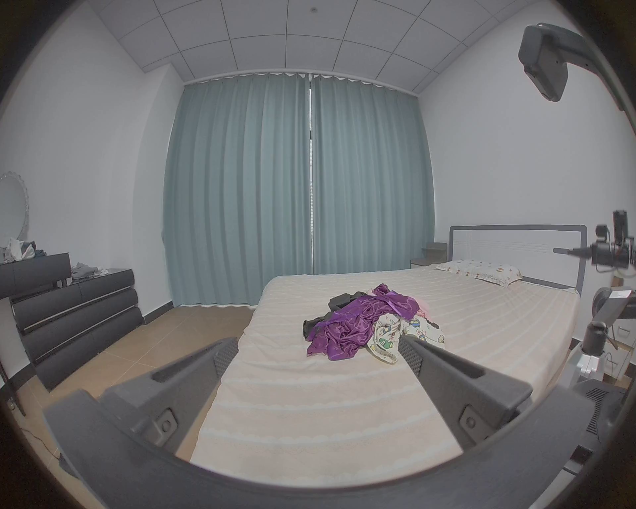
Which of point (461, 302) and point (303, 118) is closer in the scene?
point (461, 302)

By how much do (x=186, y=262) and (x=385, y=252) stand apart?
89.54 inches

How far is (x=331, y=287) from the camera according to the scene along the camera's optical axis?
113.2 cm

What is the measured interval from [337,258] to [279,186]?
977mm

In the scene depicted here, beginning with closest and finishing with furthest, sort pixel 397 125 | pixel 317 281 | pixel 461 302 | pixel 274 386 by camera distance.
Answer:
pixel 274 386
pixel 461 302
pixel 317 281
pixel 397 125

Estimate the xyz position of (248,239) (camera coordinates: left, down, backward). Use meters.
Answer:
(0.709, -0.160, -1.704)

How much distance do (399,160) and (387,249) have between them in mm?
1120

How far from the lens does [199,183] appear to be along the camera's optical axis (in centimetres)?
156.2

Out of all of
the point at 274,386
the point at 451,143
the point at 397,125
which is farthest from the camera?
the point at 397,125

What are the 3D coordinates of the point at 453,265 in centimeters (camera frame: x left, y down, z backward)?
(-125.4, 9.9, -130.8)

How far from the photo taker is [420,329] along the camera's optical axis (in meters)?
0.469

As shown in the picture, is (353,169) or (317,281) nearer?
(317,281)

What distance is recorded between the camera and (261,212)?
168.0cm

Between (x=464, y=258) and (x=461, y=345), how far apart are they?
160.9cm

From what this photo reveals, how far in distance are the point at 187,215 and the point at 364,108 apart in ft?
8.085

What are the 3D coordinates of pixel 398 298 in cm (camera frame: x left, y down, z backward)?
(-31.6, 16.8, -61.4)

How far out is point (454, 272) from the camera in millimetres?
1264

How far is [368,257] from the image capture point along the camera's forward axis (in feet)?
6.194

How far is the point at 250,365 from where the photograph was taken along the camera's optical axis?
0.402 metres

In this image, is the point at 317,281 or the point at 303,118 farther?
the point at 303,118

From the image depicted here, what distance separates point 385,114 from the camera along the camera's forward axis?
5.732 feet

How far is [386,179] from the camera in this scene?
6.002 feet

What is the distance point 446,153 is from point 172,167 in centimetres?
326.2
